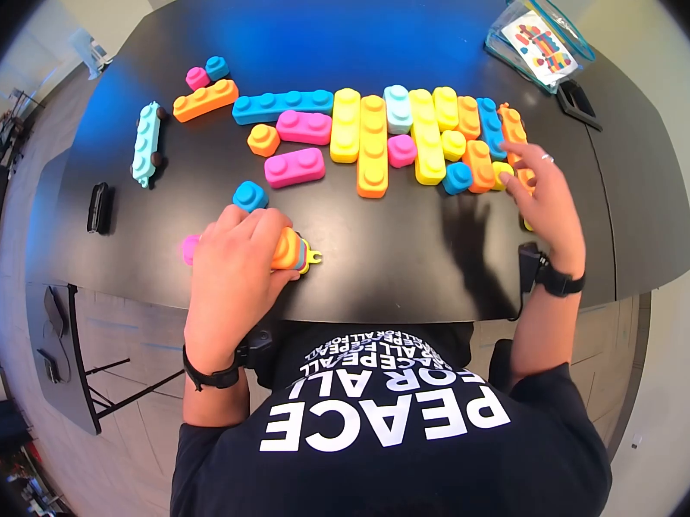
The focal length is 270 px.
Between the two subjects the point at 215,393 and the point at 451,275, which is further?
the point at 451,275

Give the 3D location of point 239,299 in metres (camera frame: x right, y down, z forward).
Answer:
(-0.096, 0.037, 0.225)

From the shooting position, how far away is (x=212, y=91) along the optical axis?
38.4cm

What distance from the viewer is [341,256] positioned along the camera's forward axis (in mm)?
396

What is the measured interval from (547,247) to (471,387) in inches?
8.63

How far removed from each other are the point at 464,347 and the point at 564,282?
34.4 cm

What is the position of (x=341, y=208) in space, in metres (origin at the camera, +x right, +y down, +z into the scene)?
(-0.005, -0.077, 0.405)

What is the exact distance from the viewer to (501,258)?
409mm

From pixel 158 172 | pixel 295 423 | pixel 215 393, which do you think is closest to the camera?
pixel 295 423

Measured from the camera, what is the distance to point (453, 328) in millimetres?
523

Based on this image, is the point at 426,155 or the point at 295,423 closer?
the point at 295,423

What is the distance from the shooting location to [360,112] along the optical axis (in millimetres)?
387

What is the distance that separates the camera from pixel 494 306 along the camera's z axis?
16.39 inches

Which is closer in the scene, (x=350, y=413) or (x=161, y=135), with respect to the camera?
(x=350, y=413)

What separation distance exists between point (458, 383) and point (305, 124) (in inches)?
16.06

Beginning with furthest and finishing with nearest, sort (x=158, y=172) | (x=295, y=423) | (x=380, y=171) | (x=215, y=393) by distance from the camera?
(x=158, y=172)
(x=380, y=171)
(x=215, y=393)
(x=295, y=423)

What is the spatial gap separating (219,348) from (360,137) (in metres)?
0.349

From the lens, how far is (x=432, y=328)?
20.10 inches

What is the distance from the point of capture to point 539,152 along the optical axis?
10.20 inches

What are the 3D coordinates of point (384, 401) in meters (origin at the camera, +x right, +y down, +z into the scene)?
(0.037, 0.135, 0.224)

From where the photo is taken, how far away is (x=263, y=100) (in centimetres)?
37.9

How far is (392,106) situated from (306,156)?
0.169 meters

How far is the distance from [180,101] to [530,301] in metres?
0.696
